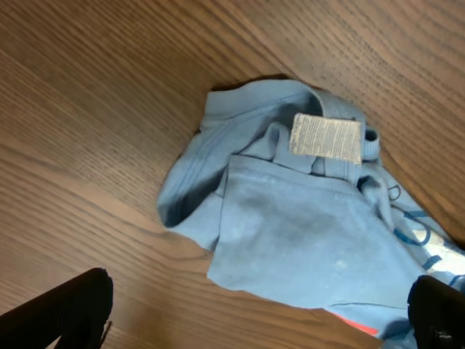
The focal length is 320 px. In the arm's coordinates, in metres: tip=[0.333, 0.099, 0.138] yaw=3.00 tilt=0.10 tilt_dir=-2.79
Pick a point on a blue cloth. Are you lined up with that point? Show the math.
Blue cloth: pixel (321, 236)
Spot straight below the gripper: (244, 145)
Error right in the image: about 0.053 m
Error up in the image: about -0.061 m
Image right, in the arm's axes = (cos(yaw), sin(yaw)) = (cos(3.00), sin(3.00)) = (-0.990, 0.141)
Image up, in the arm's axes = (-sin(yaw), cos(yaw)) = (-0.141, -0.990)
Move = error right * image right + error up * image up = 0.053 * (-0.990, 0.141) + (-0.061) * (-0.141, -0.990) = (-0.044, 0.068) m
Goal = tip + move = (0.333, 0.099) + (-0.044, 0.068) = (0.289, 0.167) m
Length of the move = sqrt((-0.044)^2 + 0.068^2) = 0.081 m
Lined up (within 0.02 m)? 0.081 >= 0.02, so no
